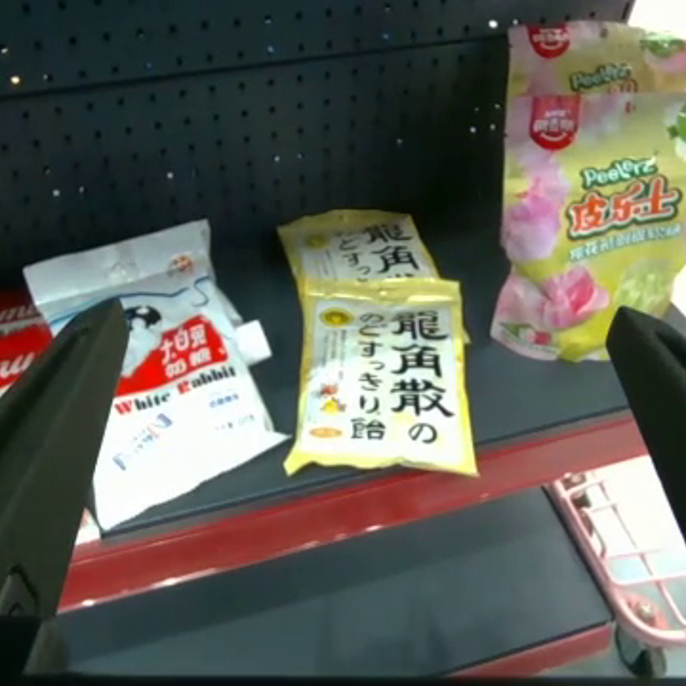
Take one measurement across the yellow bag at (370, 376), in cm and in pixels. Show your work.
True size ≈ 12.2 cm
Endpoints: (302, 376), (464, 376)
Size in the image = 464 − 302 = 162 px
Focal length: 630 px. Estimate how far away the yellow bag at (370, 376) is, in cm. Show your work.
Distance from the camera = focal length × true size ÷ size in the image = 630 × 12.2 ÷ 162 = 47.4 cm
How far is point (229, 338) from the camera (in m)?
0.48
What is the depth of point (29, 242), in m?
0.56
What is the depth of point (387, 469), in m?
0.44
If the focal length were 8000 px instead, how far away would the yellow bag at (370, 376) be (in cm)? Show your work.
Distance from the camera = focal length × true size ÷ size in the image = 8000 × 12.2 ÷ 162 = 602.5 cm
